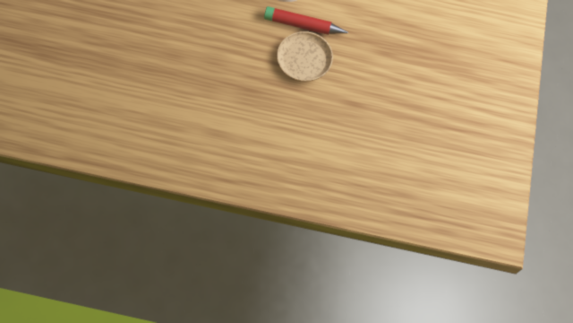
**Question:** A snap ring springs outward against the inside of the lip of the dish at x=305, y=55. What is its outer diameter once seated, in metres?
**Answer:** 0.07

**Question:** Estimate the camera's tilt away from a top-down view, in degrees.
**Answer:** 23

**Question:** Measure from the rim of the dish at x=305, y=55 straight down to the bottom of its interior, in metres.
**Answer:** 0.01

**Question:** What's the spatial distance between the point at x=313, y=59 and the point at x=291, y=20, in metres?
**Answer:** 0.06

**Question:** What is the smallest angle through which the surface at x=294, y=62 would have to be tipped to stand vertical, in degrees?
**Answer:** 90

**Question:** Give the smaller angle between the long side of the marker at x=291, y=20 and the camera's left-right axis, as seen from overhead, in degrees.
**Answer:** 14

